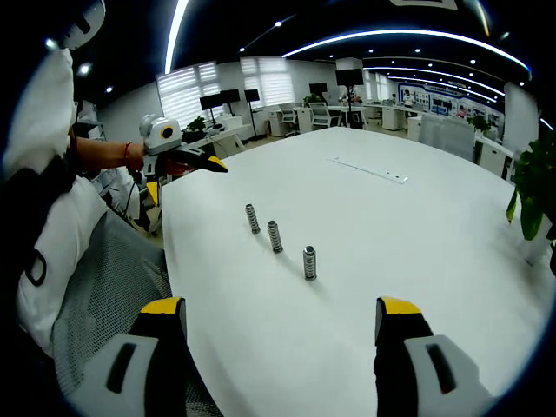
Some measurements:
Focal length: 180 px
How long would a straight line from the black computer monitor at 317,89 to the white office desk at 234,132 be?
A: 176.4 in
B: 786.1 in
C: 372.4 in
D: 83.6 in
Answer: A
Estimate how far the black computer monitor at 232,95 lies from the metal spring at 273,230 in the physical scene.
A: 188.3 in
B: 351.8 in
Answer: A
